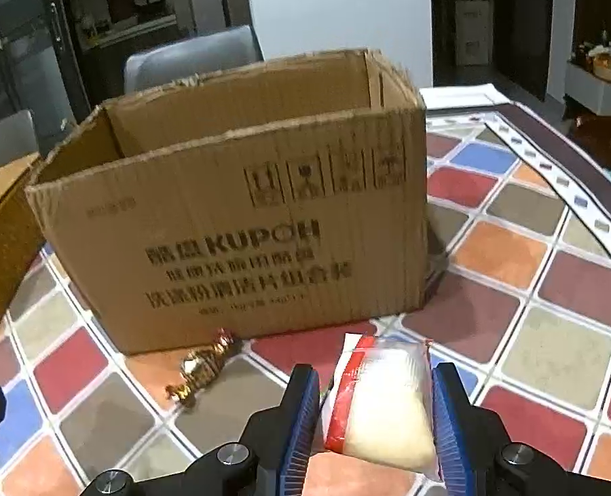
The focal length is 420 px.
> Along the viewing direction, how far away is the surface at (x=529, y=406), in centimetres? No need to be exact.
21 centimetres.
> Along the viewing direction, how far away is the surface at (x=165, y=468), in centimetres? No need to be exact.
22 centimetres.
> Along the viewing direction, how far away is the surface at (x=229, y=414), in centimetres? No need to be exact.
25 centimetres.
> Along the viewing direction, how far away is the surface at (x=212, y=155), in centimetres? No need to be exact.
20 centimetres.
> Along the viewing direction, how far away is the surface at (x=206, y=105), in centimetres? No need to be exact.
32 centimetres.
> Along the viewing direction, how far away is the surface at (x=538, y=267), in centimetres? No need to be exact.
29 centimetres.
